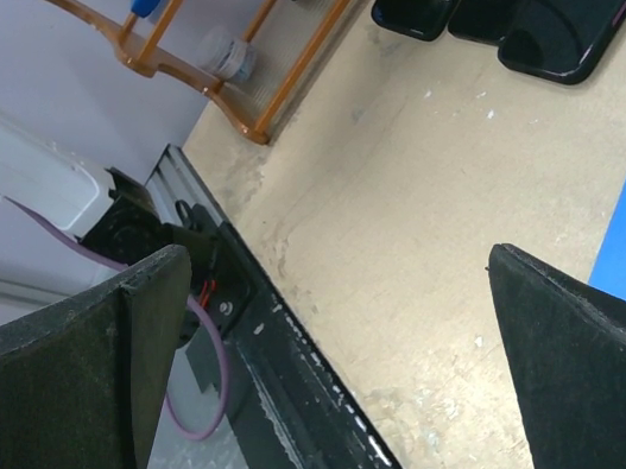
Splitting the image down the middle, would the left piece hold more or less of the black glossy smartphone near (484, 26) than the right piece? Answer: less
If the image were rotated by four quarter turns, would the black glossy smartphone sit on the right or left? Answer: right
